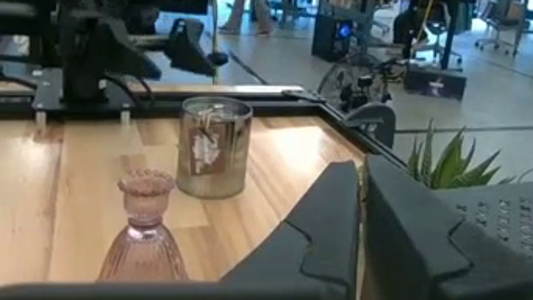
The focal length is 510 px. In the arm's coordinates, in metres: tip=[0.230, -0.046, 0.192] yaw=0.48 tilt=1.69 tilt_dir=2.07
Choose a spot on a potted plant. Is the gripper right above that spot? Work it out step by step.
Potted plant: at (446, 175)
Going straight down, the gripper lands: below the image
Error right in the image ≈ 0.111 m
Error up in the image ≈ 0.285 m
Image right, in the arm's axes = (cos(yaw), sin(yaw)) = (cos(0.48), sin(0.48)) = (0.887, 0.462)
Image up, in the arm's axes = (-sin(yaw), cos(yaw)) = (-0.462, 0.887)
Move = error right · image right + error up · image up = 0.111 · (0.887, 0.462) + 0.285 · (-0.462, 0.887) = (-0.033, 0.304) m
Target = tip + move = (0.230, -0.046) + (-0.033, 0.304) = (0.197, 0.258) m
Length of the move = √((-0.033)² + 0.304²) = 0.306 m
Lined up (within 0.02 m)? 0.306 ≥ 0.02, so no
